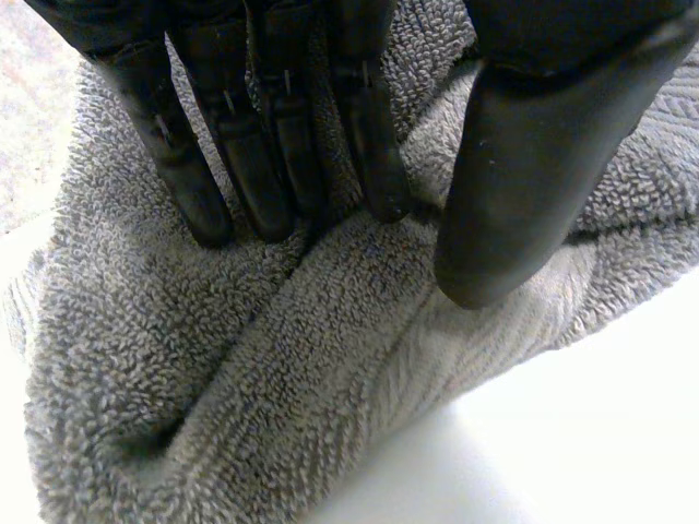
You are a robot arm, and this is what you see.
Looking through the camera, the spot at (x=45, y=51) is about 50cm away.
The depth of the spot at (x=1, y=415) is 21cm.
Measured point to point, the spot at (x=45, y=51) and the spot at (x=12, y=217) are 20cm apart.
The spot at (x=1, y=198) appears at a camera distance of 52cm.
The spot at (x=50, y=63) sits 51cm from the camera.
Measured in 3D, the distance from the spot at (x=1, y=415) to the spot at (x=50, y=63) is 48cm.
